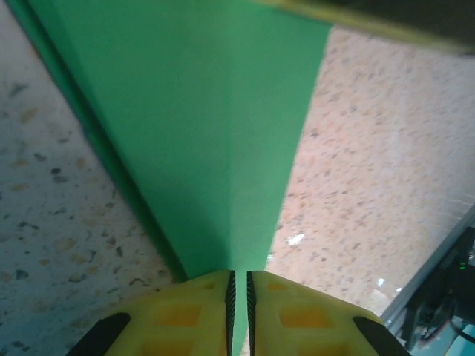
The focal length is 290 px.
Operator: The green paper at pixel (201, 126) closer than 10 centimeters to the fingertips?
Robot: Yes.
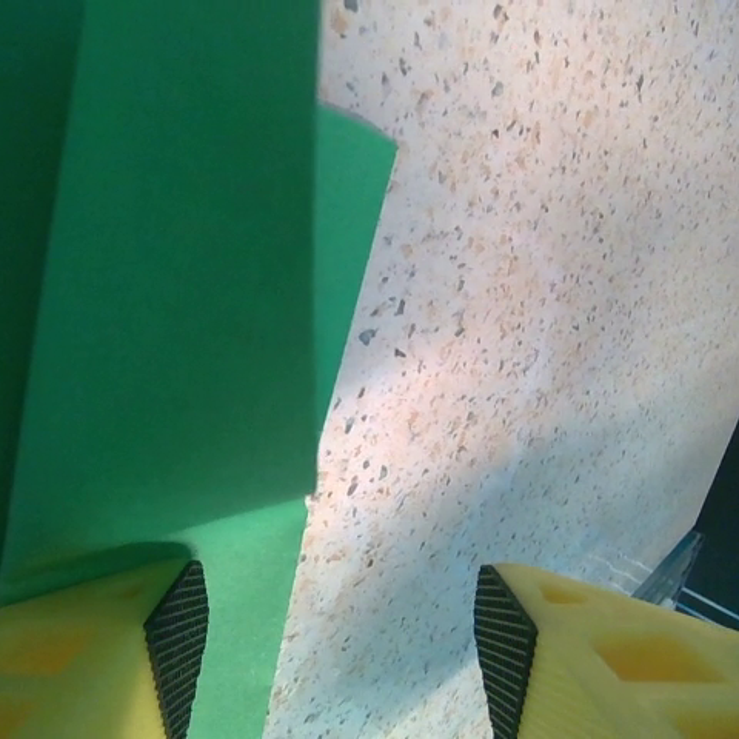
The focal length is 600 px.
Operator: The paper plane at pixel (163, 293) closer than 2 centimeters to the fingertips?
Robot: No.
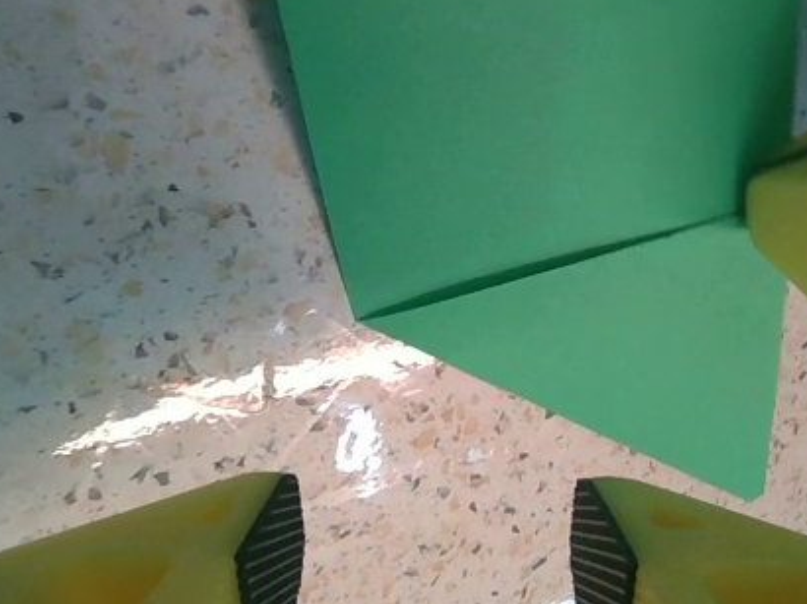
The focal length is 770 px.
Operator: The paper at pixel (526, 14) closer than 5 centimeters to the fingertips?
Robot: No.
